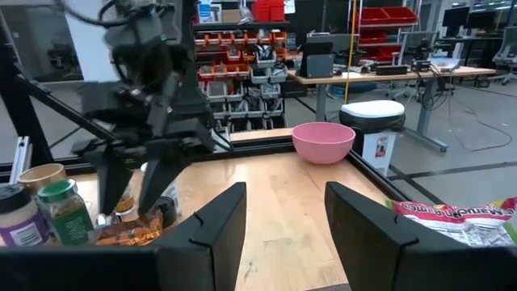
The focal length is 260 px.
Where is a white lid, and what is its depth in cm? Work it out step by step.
Location: (380, 108)
Edges: (341, 109), (404, 109)
Apparent span = 404 - 341 = 63 px
Actual span ≈ 44.4 cm
Distance from the camera = focal length * actual span / apparent span = 260 * 44.4 / 63 = 183.2 cm
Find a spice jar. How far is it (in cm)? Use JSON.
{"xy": [63, 202], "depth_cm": 36.2}
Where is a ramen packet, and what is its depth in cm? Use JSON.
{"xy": [477, 225], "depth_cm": 25.8}
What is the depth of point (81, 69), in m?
4.935
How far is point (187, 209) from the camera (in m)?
0.489
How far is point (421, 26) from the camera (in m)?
4.707
